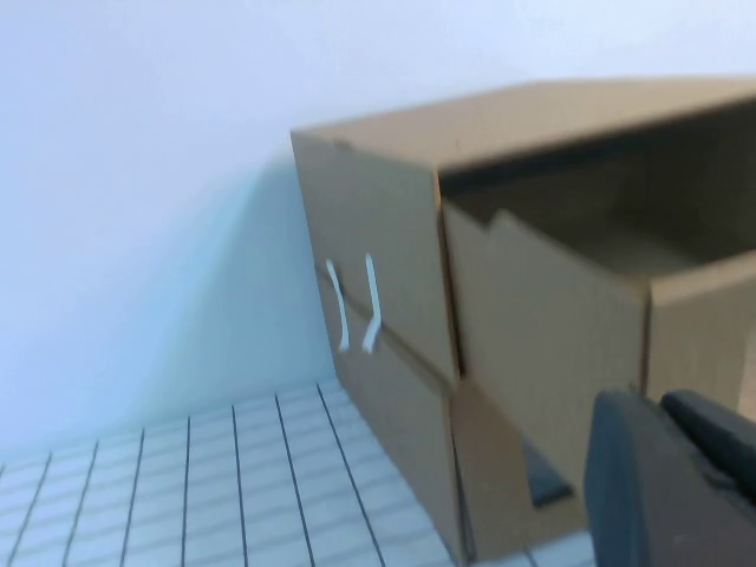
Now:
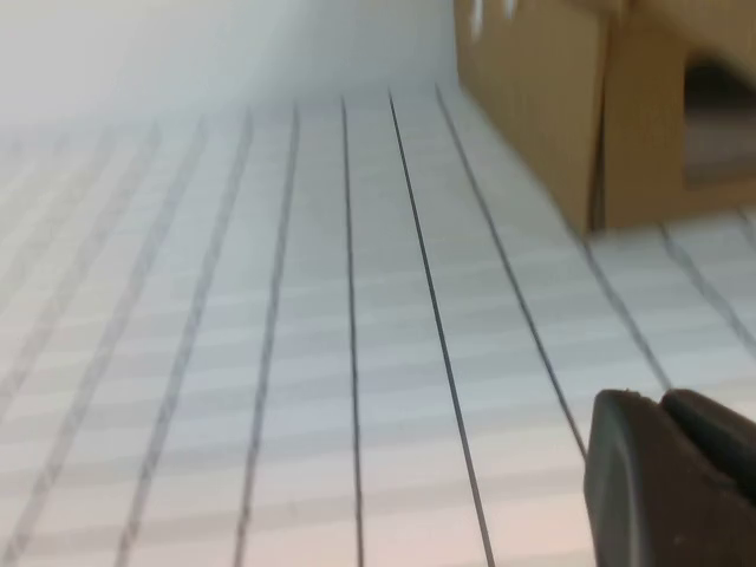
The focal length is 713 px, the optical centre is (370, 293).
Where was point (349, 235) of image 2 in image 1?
out of view
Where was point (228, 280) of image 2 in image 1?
out of view
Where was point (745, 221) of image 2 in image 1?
hidden
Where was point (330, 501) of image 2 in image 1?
out of view
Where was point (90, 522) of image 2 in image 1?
out of view
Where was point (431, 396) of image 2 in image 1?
out of view
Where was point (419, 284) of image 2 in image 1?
out of view
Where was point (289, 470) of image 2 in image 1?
out of view
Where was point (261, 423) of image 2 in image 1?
out of view
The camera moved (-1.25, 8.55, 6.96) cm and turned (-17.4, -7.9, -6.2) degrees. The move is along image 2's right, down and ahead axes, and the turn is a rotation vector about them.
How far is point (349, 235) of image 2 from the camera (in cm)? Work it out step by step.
Same point in image 1: out of view, so can't triangulate
Estimated depth ≈ 48.4 cm
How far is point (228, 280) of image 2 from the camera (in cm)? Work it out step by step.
Same point in image 1: out of view, so can't triangulate
Estimated depth ≈ 45.5 cm
